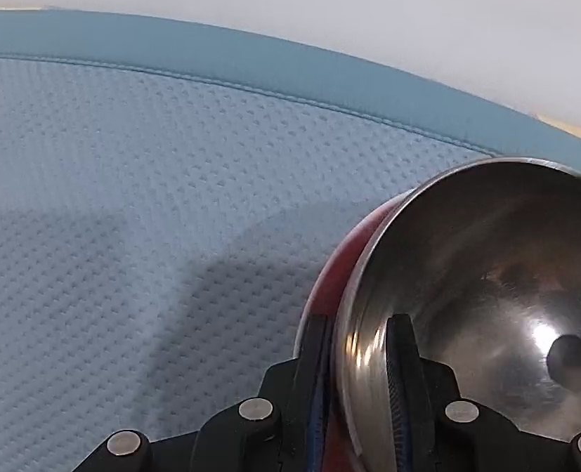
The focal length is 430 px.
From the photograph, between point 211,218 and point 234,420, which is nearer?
point 234,420

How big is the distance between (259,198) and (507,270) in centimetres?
10.5

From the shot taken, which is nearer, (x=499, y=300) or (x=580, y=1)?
(x=499, y=300)

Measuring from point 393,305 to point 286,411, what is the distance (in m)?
0.060

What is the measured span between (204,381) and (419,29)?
0.213 metres

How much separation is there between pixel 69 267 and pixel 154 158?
61 mm

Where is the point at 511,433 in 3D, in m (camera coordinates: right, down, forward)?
(0.039, 0.037, 0.066)

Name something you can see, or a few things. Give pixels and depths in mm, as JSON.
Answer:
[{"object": "light blue mat", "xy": [82, 184], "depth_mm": 178}, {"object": "steel bowl", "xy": [518, 302], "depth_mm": 134}]

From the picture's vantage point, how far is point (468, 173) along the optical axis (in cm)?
11.7

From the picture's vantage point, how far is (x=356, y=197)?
0.619 ft

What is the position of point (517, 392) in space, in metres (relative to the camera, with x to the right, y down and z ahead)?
(0.080, 0.058, 0.133)

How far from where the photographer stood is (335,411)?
0.099 metres

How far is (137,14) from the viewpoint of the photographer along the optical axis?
0.668 ft

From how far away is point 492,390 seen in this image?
13.4cm

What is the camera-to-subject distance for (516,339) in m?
0.135

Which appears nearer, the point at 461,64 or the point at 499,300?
the point at 499,300

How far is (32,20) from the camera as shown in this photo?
19.5 centimetres

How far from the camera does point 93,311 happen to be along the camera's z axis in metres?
0.167
